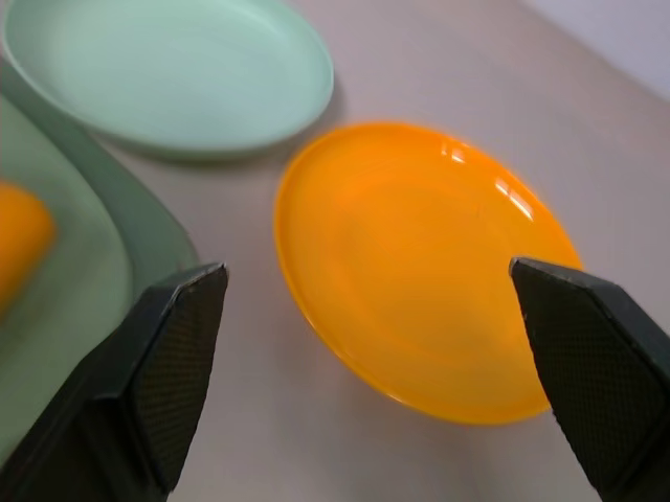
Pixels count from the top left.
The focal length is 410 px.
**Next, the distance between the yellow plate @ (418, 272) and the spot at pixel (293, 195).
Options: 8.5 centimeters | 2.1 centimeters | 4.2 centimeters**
8.5 centimeters

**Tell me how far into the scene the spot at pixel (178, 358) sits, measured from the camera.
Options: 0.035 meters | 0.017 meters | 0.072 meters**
0.072 meters

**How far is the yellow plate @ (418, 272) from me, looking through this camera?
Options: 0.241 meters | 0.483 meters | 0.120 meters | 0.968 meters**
0.241 meters

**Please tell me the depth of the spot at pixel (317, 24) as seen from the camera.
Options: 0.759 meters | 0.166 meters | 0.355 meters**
0.355 meters

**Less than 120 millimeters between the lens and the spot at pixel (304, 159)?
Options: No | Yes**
No

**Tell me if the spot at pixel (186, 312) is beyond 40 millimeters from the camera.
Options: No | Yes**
Yes

